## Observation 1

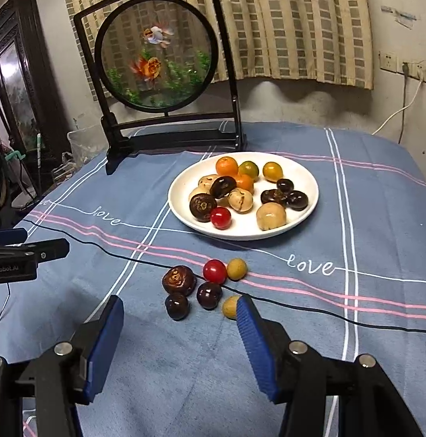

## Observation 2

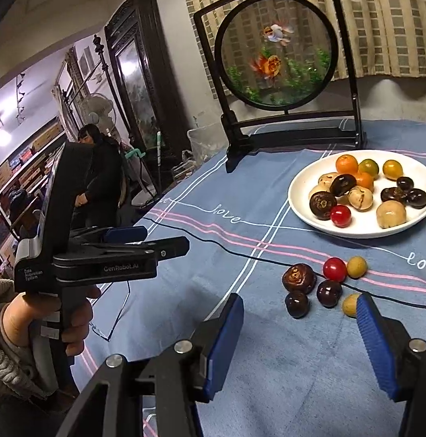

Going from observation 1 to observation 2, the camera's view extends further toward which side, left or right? Left.
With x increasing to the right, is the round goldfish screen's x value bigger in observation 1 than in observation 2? No.
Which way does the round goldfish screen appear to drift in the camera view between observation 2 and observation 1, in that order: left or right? Left.
